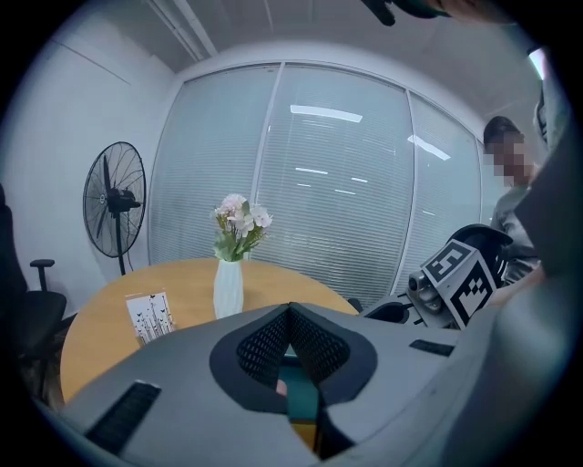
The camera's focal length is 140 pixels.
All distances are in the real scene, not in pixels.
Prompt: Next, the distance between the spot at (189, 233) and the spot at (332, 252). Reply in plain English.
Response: Straight-line distance, the spot at (189, 233) to the spot at (332, 252): 109.4 centimeters.

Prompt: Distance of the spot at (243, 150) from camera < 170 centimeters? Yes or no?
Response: Yes.

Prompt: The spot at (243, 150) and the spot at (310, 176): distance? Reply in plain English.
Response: From the spot at (243, 150) to the spot at (310, 176) it is 50.7 centimeters.

